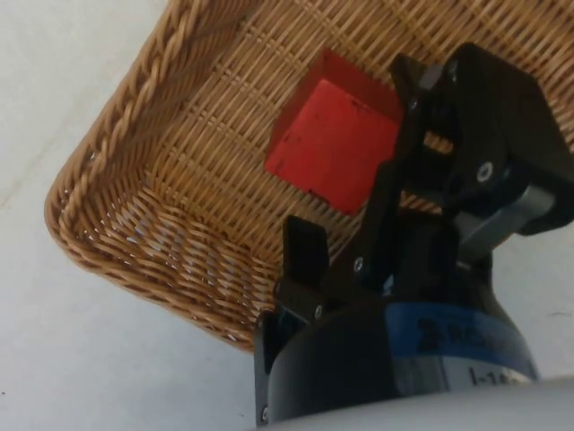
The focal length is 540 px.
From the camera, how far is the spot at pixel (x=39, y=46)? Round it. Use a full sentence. Measured from the camera, the spot at pixel (x=39, y=46) is 29 centimeters away.
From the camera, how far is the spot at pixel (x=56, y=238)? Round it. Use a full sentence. Measured from the camera, the spot at pixel (x=56, y=238) is 28 centimeters away.
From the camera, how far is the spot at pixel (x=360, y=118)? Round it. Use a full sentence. Measured from the camera, the spot at pixel (x=360, y=118) is 23 centimeters away.
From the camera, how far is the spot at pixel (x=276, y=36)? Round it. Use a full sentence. Measured from the camera, the spot at pixel (x=276, y=36) is 27 centimeters away.
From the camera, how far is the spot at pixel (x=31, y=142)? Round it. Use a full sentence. Measured from the camera, the spot at pixel (x=31, y=142) is 33 centimeters away.
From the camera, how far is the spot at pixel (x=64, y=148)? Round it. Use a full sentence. Measured from the camera, the spot at pixel (x=64, y=148) is 33 centimeters away.
